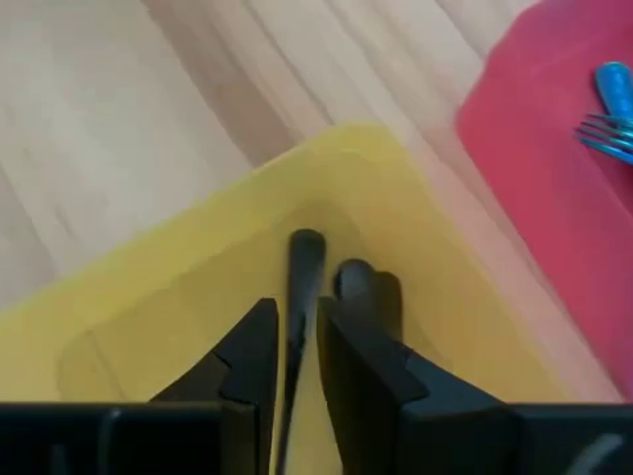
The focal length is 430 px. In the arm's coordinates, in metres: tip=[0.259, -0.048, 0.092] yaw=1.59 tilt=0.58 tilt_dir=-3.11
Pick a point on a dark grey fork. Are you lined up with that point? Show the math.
Dark grey fork: at (302, 269)
Spot straight below the gripper: (284, 323)
Offset right in the picture ≈ 0.009 m
Offset up in the picture ≈ 0.026 m
Picture right, in the arm's axes = (cos(yaw), sin(yaw)) = (cos(1.59), sin(1.59)) = (-0.019, 1.000)
Picture up, in the arm's axes = (-sin(yaw), cos(yaw)) = (-1.000, -0.019)
Move = offset right × picture right + offset up × picture up = 0.009 × (-0.019, 1.000) + 0.026 × (-1.000, -0.019) = (-0.026, 0.009) m
Goal = tip + move = (0.259, -0.048) + (-0.026, 0.009) = (0.233, -0.039) m
Distance to move = √((-0.026)² + 0.009²) = 0.028 m
Lined up (within 0.02 m)? 0.028 ≥ 0.02, so no
